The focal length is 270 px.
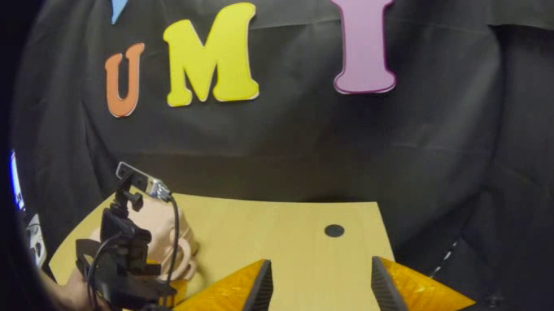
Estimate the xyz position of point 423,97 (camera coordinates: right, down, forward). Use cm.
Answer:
(39.8, -19.2, 64.6)

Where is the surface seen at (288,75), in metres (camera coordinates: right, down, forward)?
(0.027, -0.253, 0.711)

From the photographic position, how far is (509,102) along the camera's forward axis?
553 millimetres

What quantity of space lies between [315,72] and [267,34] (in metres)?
0.186

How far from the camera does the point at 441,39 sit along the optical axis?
1.863 feet

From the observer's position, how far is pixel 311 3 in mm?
614

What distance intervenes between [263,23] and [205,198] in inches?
26.55

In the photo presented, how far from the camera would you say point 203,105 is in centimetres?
81.0

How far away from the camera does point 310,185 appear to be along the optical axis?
2.738 ft

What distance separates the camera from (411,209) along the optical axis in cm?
78.9

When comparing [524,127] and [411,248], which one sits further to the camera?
[411,248]

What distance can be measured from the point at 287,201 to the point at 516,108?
805 millimetres

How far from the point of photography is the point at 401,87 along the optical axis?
65.1cm

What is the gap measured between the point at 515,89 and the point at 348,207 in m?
0.674

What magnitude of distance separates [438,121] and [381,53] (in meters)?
0.274

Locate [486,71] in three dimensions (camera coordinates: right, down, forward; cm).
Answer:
(58.6, -29.2, 56.1)

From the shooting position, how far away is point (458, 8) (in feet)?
1.684

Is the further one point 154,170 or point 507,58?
point 154,170

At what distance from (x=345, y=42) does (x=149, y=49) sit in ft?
2.101

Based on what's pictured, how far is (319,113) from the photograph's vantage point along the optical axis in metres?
0.731
